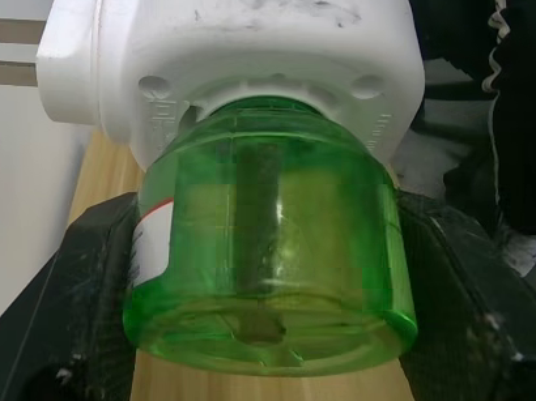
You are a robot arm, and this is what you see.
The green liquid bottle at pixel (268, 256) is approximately 37 millimetres in width.
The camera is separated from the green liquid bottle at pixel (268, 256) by 62 millimetres.
